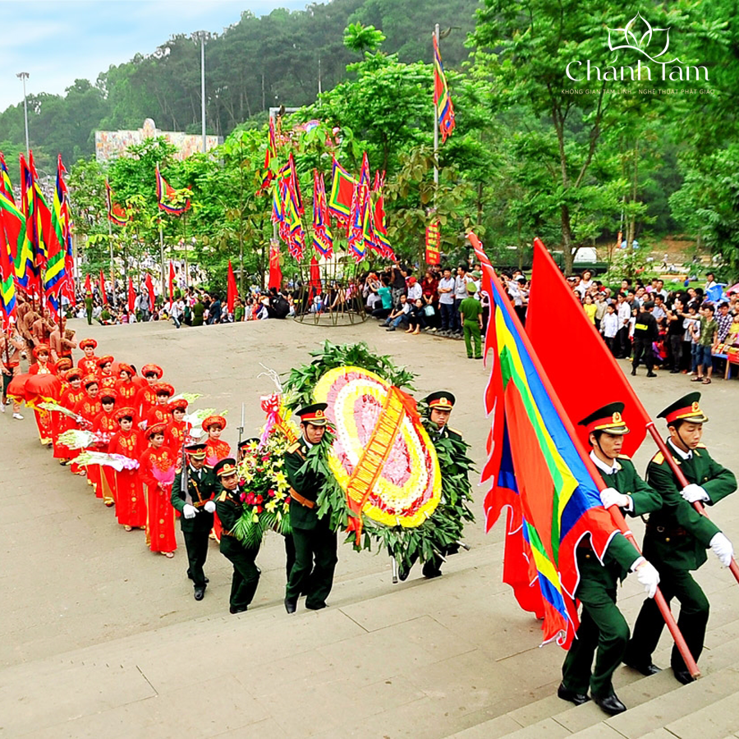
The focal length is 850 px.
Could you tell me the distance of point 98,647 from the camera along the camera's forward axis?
5996 mm

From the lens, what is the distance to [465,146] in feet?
76.9

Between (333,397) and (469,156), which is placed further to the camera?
(469,156)

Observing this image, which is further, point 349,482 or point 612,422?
point 349,482

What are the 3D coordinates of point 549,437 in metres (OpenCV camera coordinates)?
(1.00, 0.38, 4.72)

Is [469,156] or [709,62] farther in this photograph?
[469,156]

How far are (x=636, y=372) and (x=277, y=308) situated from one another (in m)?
10.0

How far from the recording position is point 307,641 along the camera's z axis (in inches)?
212

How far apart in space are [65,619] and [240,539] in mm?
1798

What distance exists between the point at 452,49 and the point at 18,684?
2690 inches

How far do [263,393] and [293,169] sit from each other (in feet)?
24.0

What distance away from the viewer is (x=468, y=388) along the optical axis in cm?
1418

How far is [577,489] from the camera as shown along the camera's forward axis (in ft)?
14.8

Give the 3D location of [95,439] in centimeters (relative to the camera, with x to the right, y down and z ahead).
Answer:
(-294, 75, 915)

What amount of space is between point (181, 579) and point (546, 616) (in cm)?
403

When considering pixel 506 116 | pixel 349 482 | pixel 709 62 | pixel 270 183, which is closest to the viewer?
pixel 349 482

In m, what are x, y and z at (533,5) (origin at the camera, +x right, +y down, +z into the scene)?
(3.77, -8.37, 19.56)

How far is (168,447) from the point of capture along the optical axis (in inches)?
323

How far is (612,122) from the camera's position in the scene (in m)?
21.2

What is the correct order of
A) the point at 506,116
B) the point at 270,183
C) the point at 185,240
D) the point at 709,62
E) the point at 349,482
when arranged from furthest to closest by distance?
1. the point at 506,116
2. the point at 185,240
3. the point at 270,183
4. the point at 709,62
5. the point at 349,482

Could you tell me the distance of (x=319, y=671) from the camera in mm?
4969

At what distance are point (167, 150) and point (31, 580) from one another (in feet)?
105

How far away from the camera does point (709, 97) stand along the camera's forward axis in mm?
18125
